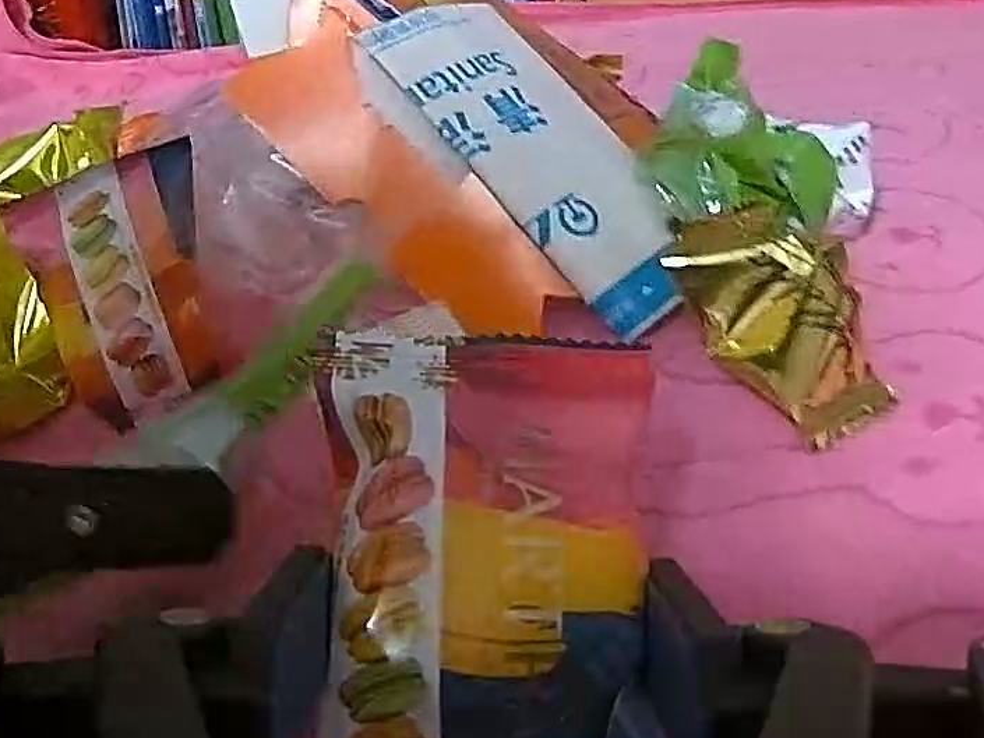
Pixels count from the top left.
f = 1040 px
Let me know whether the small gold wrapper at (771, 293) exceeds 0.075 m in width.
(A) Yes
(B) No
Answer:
(B)
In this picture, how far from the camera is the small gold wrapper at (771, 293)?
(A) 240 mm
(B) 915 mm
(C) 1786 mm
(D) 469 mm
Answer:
(A)
